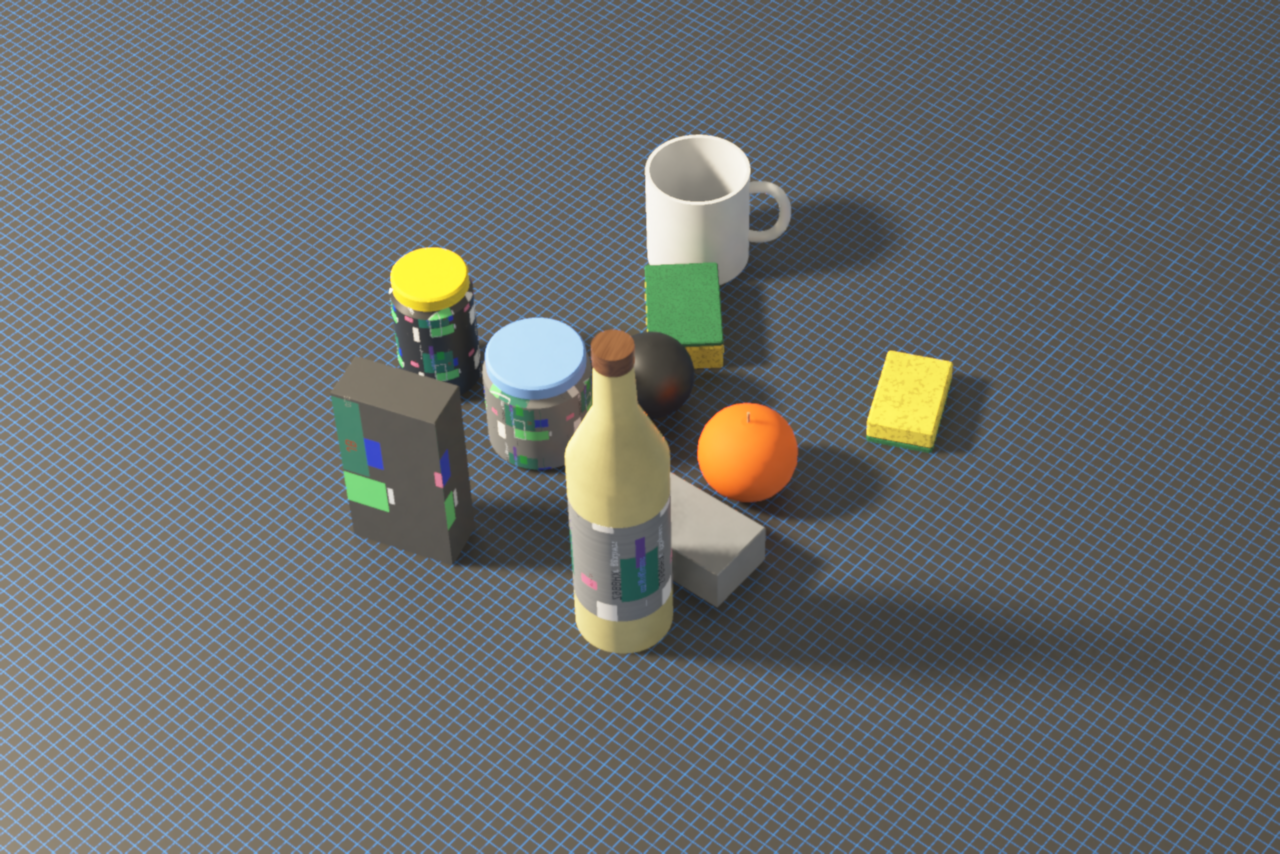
### I'm trying to figure out if the bottle @ (x=619, y=510) or the mug @ (x=709, y=221) is closer to the camera. Which?
bottle

### What's the camera's distance to point (x=540, y=629) in meters? No need to be exact. Number only.
1.9

### camera to the box @ (x=404, y=459) distance pls
[meters] No need to be exact. Number only.
1.9

